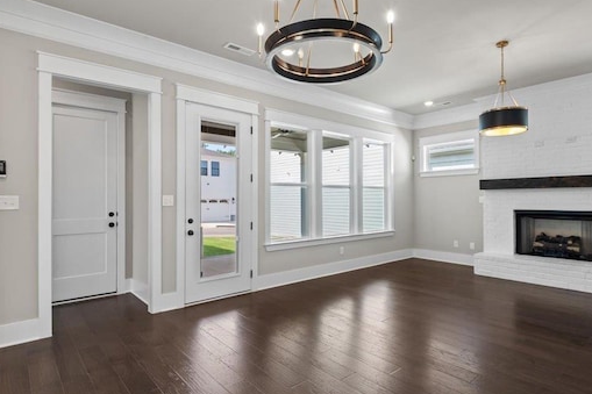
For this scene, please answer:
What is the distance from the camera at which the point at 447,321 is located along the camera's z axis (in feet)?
11.4

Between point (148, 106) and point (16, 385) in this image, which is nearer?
point (16, 385)

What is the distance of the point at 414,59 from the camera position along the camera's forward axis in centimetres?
429

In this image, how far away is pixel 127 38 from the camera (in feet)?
11.9

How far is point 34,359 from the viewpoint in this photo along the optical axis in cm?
272

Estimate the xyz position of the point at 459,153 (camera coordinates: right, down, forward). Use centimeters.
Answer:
(320, -83, 654)

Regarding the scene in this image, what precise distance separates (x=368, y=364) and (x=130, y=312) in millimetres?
2738

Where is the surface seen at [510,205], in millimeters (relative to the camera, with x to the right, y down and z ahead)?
(3602, 139, 5618)

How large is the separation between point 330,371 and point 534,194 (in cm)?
478

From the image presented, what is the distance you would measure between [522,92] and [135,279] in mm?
6564

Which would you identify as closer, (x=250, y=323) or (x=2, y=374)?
(x=2, y=374)

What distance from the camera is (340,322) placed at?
11.4ft

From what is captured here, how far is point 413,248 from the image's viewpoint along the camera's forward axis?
725 cm

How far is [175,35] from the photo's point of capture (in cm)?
370

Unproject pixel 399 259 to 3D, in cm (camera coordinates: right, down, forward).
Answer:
(211, 128, 682)

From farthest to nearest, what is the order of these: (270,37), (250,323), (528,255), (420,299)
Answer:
(528,255), (420,299), (250,323), (270,37)

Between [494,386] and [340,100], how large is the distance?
460cm

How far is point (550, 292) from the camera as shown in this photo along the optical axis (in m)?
4.51

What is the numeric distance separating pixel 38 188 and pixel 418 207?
252 inches

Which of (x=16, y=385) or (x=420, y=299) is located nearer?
(x=16, y=385)

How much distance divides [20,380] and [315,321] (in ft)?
7.94

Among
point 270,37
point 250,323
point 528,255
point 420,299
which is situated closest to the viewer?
point 270,37

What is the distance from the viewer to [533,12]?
319cm
